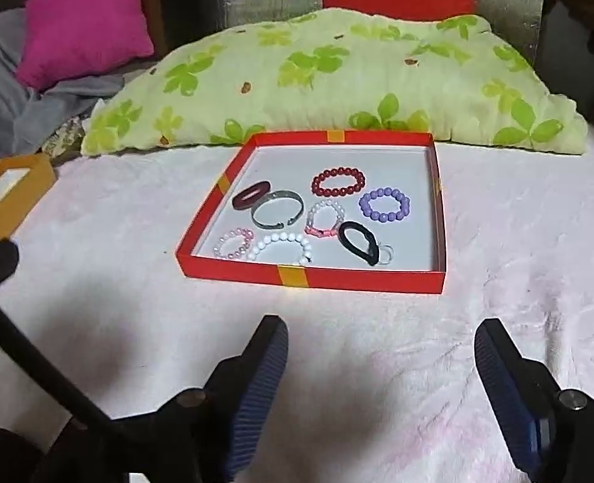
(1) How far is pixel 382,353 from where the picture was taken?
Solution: 0.303 m
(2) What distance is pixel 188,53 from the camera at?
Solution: 0.664 m
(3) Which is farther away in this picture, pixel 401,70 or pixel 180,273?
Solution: Pixel 401,70
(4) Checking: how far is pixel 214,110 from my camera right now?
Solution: 0.589 m
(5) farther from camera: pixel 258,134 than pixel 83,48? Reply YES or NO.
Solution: NO
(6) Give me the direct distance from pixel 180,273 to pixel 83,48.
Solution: 0.737 m
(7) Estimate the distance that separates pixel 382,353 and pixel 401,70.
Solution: 0.409 m
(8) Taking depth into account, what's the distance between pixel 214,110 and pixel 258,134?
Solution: 0.092 m
